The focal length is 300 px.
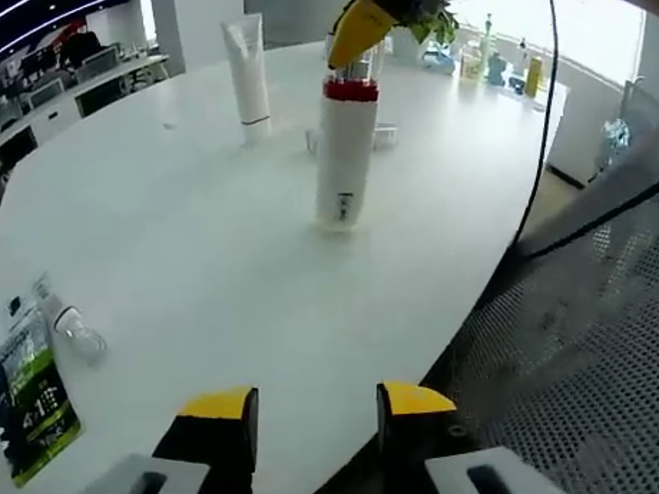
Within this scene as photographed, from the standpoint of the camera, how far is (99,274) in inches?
9.38

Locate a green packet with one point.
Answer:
(30, 390)

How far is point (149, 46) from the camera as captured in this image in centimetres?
355.5

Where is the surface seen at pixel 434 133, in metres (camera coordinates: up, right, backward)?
(0.177, 0.167, -0.433)

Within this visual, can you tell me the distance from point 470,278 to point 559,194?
201.0 centimetres

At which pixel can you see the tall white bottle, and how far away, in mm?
(347, 152), 207 mm

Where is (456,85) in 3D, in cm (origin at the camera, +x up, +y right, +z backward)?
(43.8, 35.0, -68.6)

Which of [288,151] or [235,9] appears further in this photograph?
[235,9]

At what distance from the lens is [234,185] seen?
1.090 feet

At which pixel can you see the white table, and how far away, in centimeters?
(199, 259), 25.2 centimeters

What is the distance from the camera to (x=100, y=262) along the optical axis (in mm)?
249

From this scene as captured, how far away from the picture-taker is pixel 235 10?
211.6cm

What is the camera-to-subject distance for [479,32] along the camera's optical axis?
64.56 inches

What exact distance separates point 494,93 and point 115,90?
302.5 cm

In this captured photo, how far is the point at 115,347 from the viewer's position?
0.19 m

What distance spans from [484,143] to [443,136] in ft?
0.24

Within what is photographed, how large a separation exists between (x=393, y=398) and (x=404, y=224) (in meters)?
0.20

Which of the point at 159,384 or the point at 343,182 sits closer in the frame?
the point at 159,384

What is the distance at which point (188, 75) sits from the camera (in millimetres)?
882

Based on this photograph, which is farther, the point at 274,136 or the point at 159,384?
the point at 274,136
